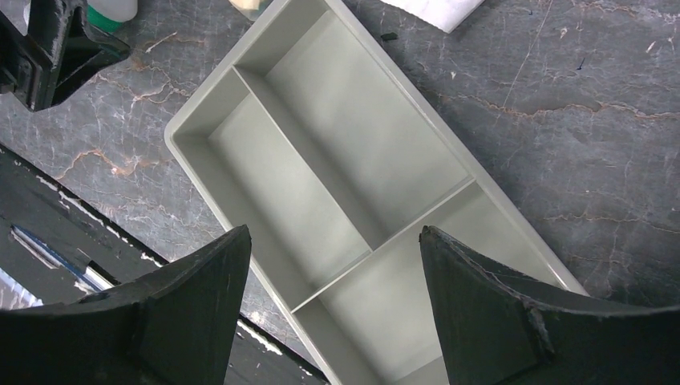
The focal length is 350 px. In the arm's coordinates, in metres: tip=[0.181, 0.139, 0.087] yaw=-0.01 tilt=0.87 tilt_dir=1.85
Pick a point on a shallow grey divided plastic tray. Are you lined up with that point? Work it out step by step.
Shallow grey divided plastic tray: at (321, 156)
Going straight down, the gripper lands at: (375, 212)
Offset right in the image ≈ -0.035 m
Offset up in the image ≈ 0.036 m
Image right, in the arm's axes = (cos(yaw), sin(yaw)) = (cos(-0.01), sin(-0.01)) = (1.000, -0.010)
Image up, in the arm's axes = (-sin(yaw), cos(yaw)) = (0.010, 1.000)
Move = offset right × image right + offset up × image up = -0.035 × (1.000, -0.010) + 0.036 × (0.010, 1.000) = (-0.035, 0.036) m
Target = tip + move = (0.181, 0.139) + (-0.035, 0.036) = (0.146, 0.175) m
Distance to move = √((-0.035)² + 0.036²) = 0.050 m
Lined up (within 0.02 m)? 0.050 ≥ 0.02, so no
